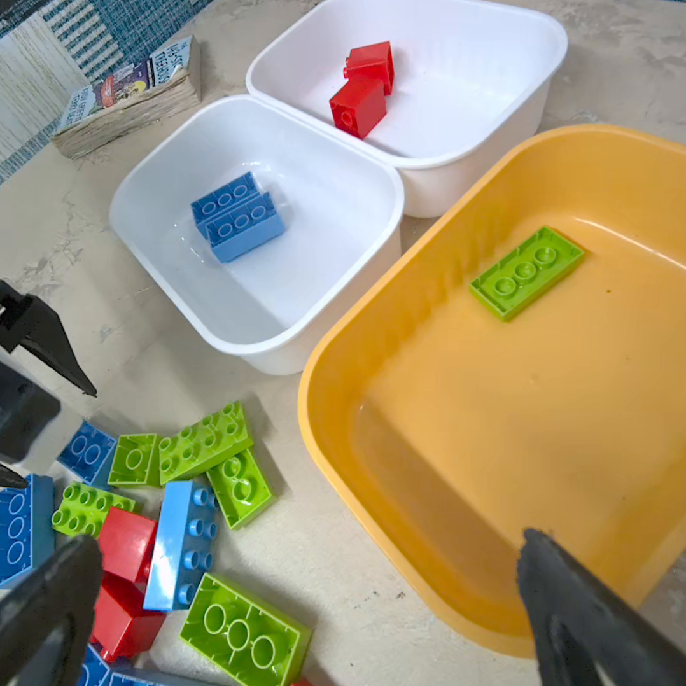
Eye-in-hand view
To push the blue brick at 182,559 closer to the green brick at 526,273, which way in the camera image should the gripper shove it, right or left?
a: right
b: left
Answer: a
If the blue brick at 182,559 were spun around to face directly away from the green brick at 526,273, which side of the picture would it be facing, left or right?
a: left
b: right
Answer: a
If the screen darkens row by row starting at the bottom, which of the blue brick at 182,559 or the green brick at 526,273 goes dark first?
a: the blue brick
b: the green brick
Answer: a
